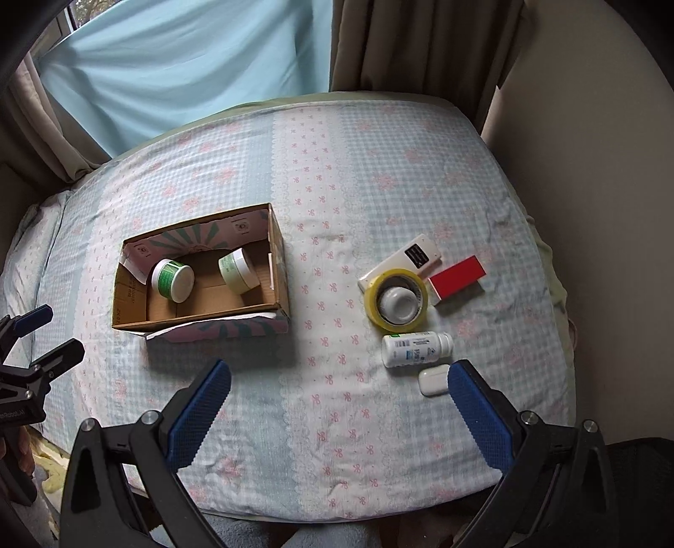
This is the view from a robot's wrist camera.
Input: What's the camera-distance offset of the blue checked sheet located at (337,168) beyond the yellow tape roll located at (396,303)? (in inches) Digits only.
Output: 5.5
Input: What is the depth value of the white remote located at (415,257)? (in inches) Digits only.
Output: 16.5
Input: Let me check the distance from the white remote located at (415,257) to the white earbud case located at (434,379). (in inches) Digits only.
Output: 7.9
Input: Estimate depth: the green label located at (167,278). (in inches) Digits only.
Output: 14.5
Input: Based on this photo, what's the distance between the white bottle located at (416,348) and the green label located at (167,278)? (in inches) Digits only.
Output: 16.2
